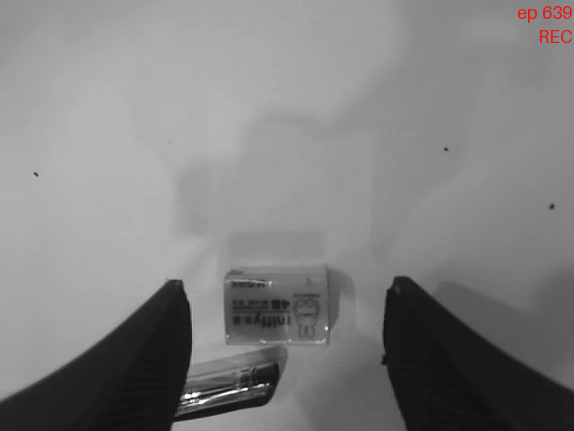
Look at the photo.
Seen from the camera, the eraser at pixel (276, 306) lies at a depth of 5.2in.
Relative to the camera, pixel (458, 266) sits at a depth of 5.4in.
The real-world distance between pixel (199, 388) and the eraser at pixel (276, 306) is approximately 1.5in.
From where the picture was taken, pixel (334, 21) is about 5.4in away.
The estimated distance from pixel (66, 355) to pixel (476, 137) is 6.1in.
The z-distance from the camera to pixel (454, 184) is 5.4in.
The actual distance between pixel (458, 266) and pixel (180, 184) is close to 3.7in.
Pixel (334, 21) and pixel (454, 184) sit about 2.5in from each other.
